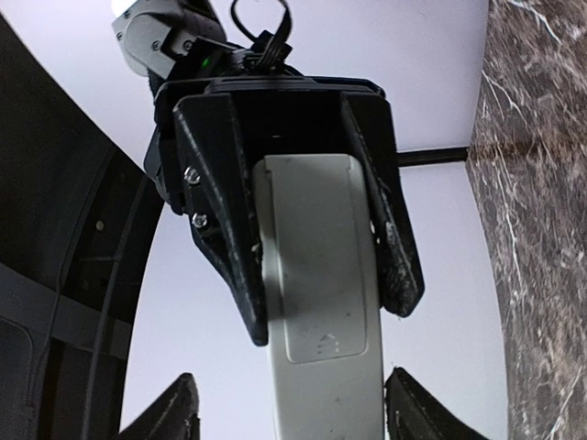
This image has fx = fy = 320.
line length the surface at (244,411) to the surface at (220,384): 0.09 m
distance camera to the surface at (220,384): 0.66 m
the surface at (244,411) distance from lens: 0.62 m
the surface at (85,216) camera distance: 2.69 m
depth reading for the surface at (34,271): 2.11 m
